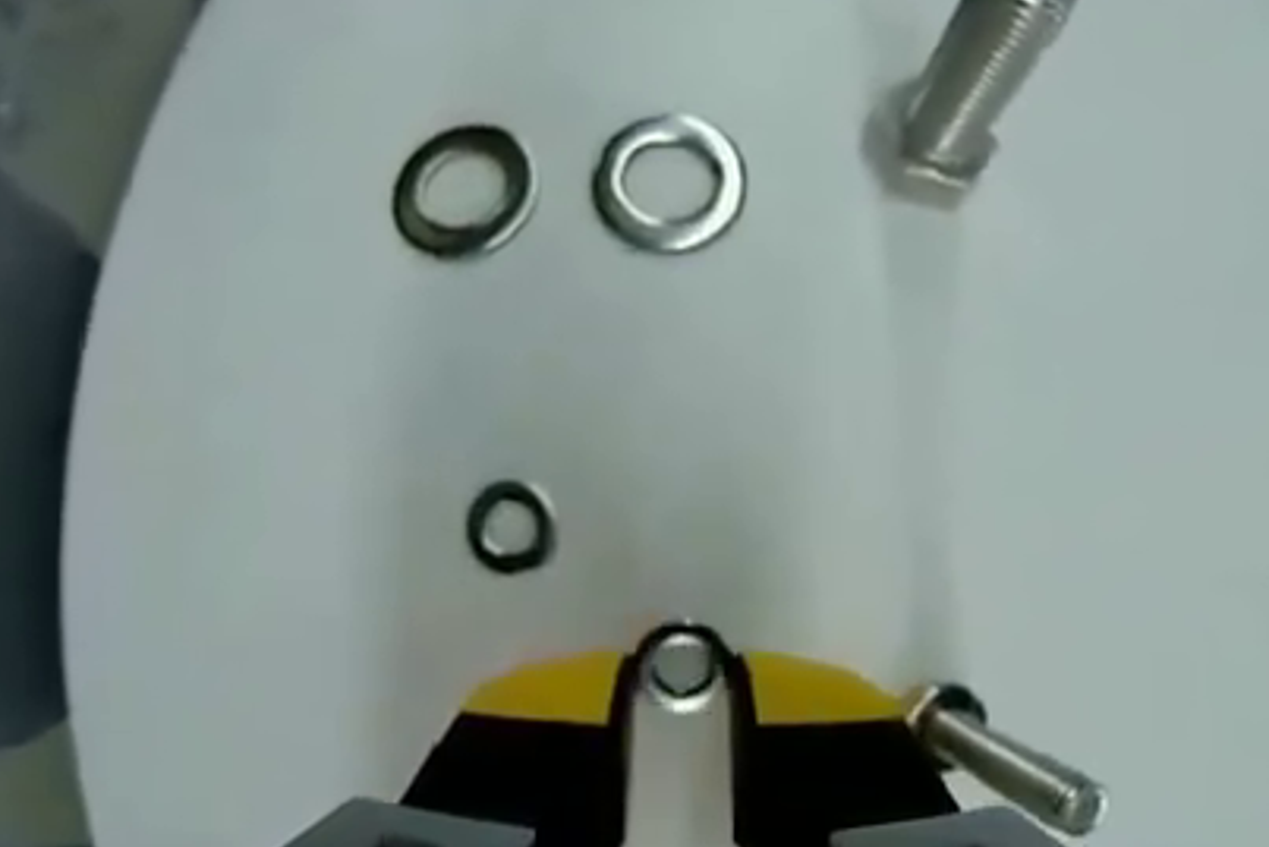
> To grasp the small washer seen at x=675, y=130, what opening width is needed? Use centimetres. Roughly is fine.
3 cm
